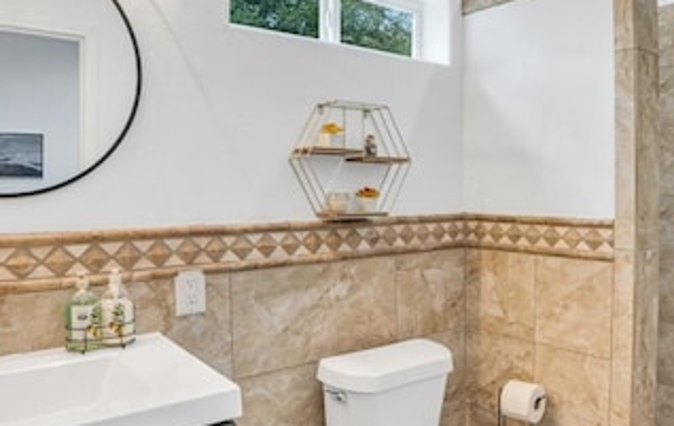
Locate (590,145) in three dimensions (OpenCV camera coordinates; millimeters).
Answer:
(861, -230, 1852)

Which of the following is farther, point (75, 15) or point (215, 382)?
point (75, 15)

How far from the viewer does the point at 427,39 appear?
2275 mm

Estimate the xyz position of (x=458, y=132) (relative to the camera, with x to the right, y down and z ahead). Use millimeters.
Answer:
(502, -329, 2272)

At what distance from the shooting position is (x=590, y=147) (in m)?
1.85

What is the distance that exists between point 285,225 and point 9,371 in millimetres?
798

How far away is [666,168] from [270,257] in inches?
77.9

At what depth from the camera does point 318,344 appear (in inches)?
74.8

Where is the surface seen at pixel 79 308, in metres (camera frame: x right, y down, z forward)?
(-0.60, 0.22, 1.43)

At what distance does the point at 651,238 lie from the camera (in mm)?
1770

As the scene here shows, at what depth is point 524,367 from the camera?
2099 mm

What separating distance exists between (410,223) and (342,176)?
13.3 inches

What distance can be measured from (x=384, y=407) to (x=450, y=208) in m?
0.84

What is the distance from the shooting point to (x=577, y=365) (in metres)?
1.92

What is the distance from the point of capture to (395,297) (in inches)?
81.9

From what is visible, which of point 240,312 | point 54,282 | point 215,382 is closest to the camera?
point 215,382

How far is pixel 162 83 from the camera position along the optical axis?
63.7 inches

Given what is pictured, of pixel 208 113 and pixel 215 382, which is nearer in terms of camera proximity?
pixel 215 382

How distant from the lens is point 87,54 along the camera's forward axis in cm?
151

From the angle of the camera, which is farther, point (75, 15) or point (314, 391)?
point (314, 391)

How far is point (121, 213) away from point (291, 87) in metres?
0.64

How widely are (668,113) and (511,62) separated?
1.03 metres

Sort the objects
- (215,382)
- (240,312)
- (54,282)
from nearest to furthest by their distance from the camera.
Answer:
1. (215,382)
2. (54,282)
3. (240,312)
